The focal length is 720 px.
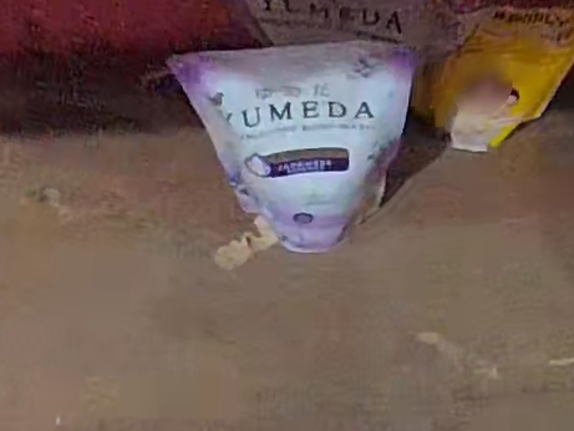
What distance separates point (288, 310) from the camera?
1.773ft

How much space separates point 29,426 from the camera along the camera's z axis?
0.526 metres

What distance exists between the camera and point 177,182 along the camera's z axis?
23.59 inches

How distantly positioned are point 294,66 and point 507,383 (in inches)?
10.31

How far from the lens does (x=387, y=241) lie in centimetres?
55.1

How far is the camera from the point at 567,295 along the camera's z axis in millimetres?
522

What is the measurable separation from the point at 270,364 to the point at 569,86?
32.2cm

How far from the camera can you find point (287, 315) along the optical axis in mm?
539

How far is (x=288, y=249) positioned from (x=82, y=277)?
0.168m

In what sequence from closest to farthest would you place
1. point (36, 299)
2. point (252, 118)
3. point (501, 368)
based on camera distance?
point (252, 118), point (501, 368), point (36, 299)

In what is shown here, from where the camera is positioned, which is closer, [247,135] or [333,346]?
[247,135]

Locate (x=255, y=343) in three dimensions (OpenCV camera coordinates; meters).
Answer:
(-0.023, 0.095, 0.536)

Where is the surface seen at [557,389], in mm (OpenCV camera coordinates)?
(184, 119, 486)

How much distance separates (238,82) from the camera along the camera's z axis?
1.394 feet

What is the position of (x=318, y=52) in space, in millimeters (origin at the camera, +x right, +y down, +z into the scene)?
(18, -94, 416)

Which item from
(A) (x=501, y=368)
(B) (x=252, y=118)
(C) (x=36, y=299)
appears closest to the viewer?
(B) (x=252, y=118)

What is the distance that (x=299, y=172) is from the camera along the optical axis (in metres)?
0.477

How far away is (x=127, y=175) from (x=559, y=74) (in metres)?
0.354

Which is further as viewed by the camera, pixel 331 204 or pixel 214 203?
pixel 214 203

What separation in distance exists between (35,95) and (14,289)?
16.1 cm

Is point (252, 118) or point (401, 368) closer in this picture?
point (252, 118)

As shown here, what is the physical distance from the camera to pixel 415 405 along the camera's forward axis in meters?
0.493

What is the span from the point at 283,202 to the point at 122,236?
16.0 centimetres
